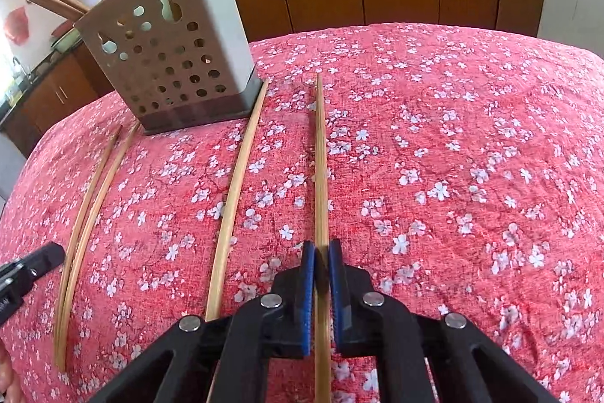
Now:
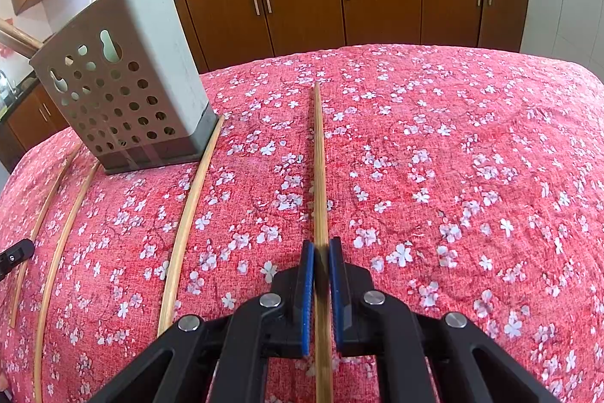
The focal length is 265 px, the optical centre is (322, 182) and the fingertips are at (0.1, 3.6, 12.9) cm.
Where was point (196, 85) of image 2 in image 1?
[245, 48]
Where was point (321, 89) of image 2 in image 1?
[357, 59]
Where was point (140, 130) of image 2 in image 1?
[190, 88]
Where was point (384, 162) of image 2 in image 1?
[419, 118]
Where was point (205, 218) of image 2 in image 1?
[259, 163]
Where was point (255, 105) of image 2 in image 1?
[296, 71]
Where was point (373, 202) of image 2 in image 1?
[413, 148]
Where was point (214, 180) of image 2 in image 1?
[265, 132]
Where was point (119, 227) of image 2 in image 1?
[166, 178]
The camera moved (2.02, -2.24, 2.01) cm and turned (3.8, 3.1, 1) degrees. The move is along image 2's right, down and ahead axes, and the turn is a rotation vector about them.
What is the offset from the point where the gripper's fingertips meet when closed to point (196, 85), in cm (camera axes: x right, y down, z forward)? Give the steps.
In image 1: (245, 48)
Lens distortion: too large to triangulate
Depth by eye ≈ 17.8 cm
Right of the camera ≈ -9.6 cm
Down from the camera ≈ -7.4 cm
From the fingertips = (right, down, depth) - fingertips = (-9.6, -7.4, 17.8) - (0.1, 3.6, 12.9) = (-9.7, -11.0, 4.9) cm
Is that point where the fingertips would close? no
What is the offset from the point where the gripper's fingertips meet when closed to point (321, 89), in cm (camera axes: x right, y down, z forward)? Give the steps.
In image 1: (357, 59)
Lens distortion: too large to triangulate
Depth by eye ≈ 22.9 cm
Right of the camera ≈ 0.0 cm
Down from the camera ≈ -8.3 cm
From the fingertips = (right, down, depth) - fingertips = (0.0, -8.3, 22.9) - (0.1, 3.6, 12.9) = (-0.1, -11.9, 10.0) cm
Is that point where the fingertips would close? no
